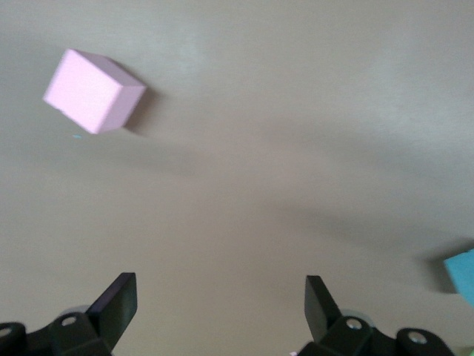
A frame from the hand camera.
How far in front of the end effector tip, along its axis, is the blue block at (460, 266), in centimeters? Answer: 18.6 centimeters
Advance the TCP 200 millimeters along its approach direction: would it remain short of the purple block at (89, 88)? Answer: no
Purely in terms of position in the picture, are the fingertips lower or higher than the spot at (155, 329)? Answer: higher
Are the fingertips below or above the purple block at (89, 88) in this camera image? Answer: below
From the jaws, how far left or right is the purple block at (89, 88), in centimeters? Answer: left: 13.5 centimeters
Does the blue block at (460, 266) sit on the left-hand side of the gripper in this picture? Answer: no
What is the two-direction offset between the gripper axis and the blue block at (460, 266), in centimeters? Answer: right: 28.5 centimeters / down: 6.0 centimeters
